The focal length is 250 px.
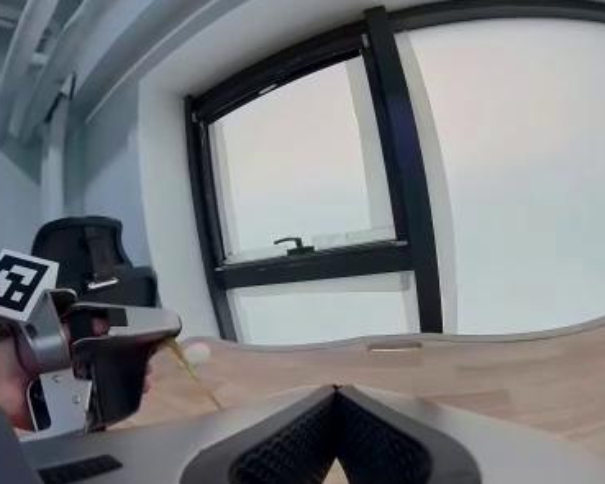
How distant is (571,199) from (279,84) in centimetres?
110.8

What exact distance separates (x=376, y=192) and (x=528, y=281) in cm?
60.4

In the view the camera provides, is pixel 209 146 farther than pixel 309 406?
Yes

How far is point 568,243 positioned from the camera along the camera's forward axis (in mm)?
525

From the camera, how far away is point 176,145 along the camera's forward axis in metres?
1.005

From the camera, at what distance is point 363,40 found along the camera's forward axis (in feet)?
2.323

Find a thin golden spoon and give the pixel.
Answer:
(195, 376)

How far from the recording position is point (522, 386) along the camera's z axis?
0.222m

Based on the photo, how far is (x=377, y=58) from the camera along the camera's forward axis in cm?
68.1

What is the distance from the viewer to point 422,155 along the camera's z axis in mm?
651

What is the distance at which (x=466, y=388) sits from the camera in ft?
0.875

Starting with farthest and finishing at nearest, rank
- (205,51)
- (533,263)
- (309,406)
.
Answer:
(205,51)
(533,263)
(309,406)

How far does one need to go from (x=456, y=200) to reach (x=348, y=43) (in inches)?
25.99

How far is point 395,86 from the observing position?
0.664 m

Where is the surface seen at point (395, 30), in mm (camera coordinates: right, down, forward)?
(304, -779, 713)

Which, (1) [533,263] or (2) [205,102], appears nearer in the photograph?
(1) [533,263]

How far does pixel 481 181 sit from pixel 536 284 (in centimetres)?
39.8

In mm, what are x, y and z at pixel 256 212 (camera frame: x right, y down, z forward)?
(-192, -123, 1040)
